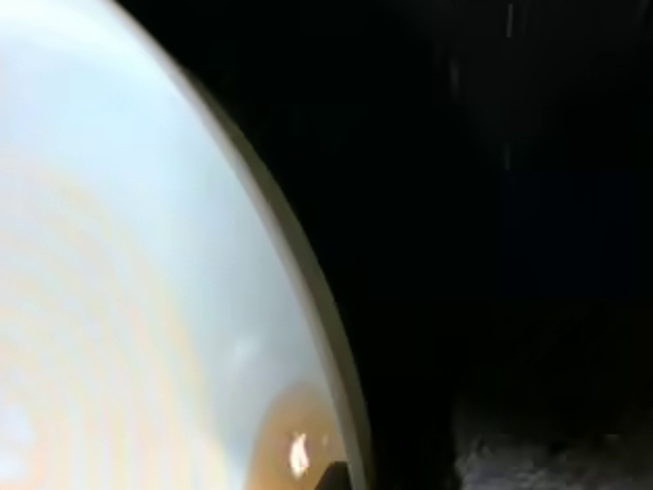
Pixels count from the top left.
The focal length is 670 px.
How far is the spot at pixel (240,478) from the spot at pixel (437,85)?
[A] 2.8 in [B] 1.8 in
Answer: A
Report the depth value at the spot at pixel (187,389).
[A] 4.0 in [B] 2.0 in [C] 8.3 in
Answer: A
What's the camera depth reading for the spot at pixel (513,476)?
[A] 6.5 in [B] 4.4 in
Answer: B
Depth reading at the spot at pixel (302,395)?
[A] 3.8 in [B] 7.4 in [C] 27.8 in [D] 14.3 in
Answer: A
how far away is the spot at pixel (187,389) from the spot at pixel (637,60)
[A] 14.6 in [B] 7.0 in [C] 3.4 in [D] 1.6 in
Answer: C
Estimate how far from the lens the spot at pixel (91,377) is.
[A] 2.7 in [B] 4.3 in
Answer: B
